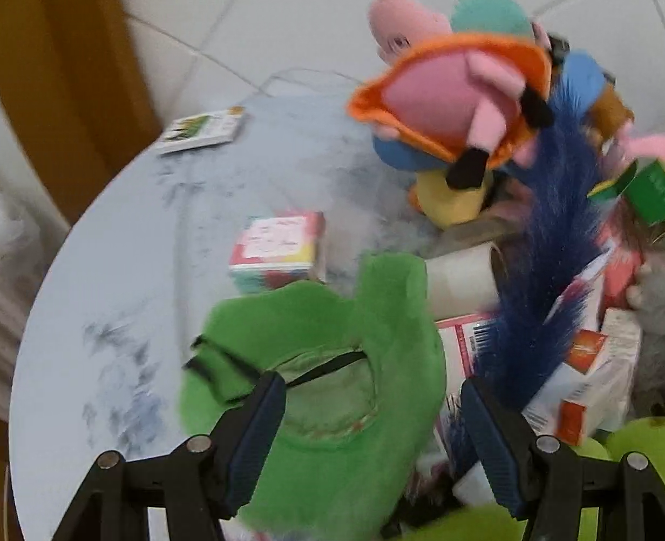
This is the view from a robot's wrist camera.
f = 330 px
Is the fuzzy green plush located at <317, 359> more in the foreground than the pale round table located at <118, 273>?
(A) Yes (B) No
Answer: (A) Yes
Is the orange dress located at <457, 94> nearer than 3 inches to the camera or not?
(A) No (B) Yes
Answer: (A) No
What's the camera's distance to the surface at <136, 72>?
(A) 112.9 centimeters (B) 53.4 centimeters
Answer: (B) 53.4 centimeters
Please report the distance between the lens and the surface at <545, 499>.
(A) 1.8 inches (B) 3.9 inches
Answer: (A) 1.8 inches
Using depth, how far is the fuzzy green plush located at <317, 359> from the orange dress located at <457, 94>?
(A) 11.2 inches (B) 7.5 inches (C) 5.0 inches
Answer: (B) 7.5 inches
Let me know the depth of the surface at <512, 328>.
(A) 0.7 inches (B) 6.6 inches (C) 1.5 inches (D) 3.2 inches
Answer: (B) 6.6 inches
